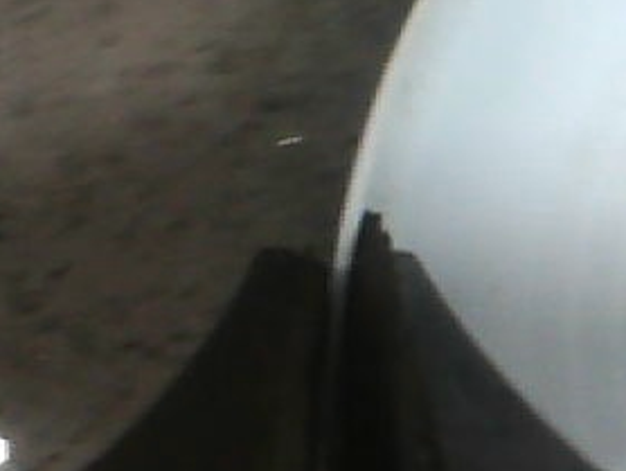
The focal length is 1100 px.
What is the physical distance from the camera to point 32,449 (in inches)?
6.31

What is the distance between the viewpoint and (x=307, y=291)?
0.363ft

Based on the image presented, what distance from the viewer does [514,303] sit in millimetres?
157

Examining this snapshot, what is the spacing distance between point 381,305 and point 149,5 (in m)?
0.069

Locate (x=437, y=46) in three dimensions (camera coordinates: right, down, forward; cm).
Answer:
(1.7, -2.6, 14.8)

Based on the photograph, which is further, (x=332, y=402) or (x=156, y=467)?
(x=332, y=402)

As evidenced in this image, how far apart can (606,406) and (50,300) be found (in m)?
0.081

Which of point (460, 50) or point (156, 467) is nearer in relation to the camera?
point (156, 467)

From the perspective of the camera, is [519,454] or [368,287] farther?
[368,287]

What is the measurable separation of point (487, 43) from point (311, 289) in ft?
0.178

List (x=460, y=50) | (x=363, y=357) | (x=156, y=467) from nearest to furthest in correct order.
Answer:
(x=156, y=467) → (x=363, y=357) → (x=460, y=50)

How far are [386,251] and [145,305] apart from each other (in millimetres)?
50

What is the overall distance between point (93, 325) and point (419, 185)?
0.050 meters

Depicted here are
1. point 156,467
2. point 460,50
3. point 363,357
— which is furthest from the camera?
point 460,50

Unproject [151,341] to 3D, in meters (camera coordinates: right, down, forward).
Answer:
(-0.023, 0.015, 0.160)

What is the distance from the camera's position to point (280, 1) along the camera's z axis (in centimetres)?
15.8

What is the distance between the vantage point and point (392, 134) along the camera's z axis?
14.9 cm

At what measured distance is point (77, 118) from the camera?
0.511 ft

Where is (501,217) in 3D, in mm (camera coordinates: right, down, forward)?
(26, -2, 154)

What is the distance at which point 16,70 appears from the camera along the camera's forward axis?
0.505 ft

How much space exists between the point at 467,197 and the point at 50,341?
6.1 cm

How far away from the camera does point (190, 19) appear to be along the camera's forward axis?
15.6 centimetres

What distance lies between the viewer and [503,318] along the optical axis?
0.157m
